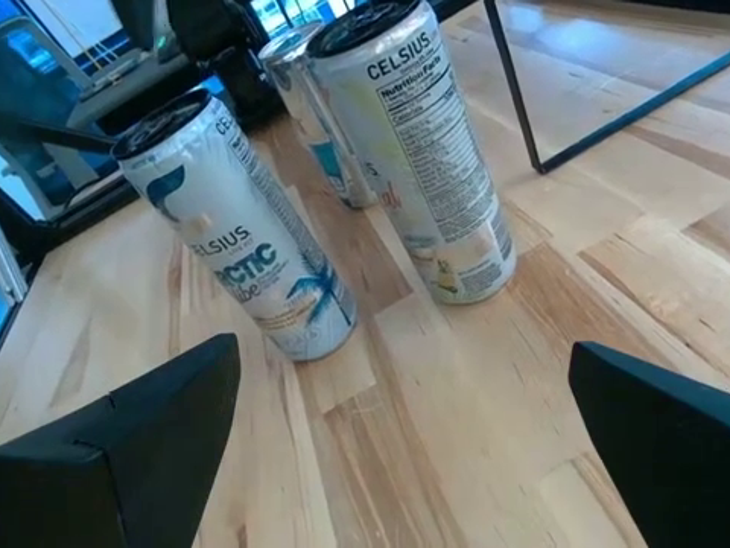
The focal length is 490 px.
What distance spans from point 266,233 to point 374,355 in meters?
0.10

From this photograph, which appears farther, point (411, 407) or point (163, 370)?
point (411, 407)

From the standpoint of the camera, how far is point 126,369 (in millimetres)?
393

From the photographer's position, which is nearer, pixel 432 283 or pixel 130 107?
pixel 432 283

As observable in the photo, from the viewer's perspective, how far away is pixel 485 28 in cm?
57.2

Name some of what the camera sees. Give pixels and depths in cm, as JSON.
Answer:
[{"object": "cans", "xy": [247, 229], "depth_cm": 24.1}]

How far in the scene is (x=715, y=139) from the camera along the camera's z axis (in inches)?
11.42

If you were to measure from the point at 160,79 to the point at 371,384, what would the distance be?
928 mm

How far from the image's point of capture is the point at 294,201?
47.4 centimetres

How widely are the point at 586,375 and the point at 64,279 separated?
637 millimetres

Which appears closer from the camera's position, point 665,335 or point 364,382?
point 665,335

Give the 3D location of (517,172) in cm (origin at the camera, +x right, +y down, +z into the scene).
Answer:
(10.9, -7.2, 35.2)

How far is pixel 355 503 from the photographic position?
0.746ft

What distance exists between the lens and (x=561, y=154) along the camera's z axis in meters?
0.34

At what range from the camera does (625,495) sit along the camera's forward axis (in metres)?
0.09

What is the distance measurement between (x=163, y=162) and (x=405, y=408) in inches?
6.44

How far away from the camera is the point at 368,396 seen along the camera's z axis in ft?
0.88

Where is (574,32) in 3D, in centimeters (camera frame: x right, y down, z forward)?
(20.0, -23.1, 46.8)
